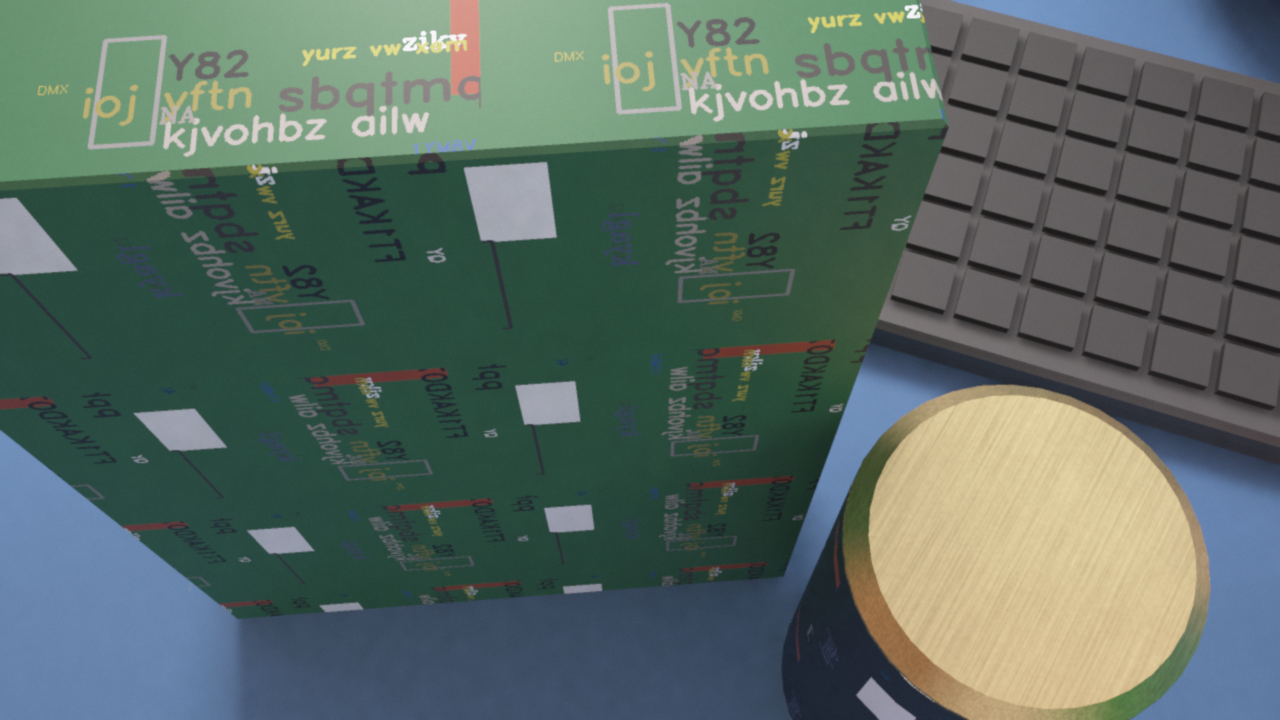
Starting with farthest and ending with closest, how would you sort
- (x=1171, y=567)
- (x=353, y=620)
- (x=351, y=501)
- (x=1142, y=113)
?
1. (x=1142, y=113)
2. (x=353, y=620)
3. (x=351, y=501)
4. (x=1171, y=567)

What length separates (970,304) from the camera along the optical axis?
0.36m

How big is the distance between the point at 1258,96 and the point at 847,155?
0.30 meters

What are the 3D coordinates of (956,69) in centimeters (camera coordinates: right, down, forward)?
(10.4, -9.5, 39.9)

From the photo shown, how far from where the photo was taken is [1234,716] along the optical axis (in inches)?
12.72

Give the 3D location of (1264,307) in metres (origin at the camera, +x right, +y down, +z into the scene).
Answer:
(0.183, -0.015, 0.357)

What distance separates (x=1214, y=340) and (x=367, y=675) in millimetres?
257

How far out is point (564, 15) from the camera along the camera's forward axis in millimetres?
160

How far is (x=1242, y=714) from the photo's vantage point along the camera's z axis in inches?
12.73

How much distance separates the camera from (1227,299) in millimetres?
362

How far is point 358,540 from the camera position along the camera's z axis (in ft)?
0.93

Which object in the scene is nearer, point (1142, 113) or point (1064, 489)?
point (1064, 489)

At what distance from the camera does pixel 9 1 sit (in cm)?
16.2

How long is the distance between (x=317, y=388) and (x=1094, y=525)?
139mm

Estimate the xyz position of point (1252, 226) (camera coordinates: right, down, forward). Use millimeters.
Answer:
(186, -40, 369)

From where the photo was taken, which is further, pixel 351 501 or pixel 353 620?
pixel 353 620

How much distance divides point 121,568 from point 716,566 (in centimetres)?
16.7

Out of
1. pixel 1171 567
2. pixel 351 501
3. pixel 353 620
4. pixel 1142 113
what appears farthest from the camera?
pixel 1142 113

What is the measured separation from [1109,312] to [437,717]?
22.3cm

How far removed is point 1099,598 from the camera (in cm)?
21.4

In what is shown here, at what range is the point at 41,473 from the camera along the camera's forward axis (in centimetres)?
35.5

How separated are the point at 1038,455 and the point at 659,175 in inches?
4.19
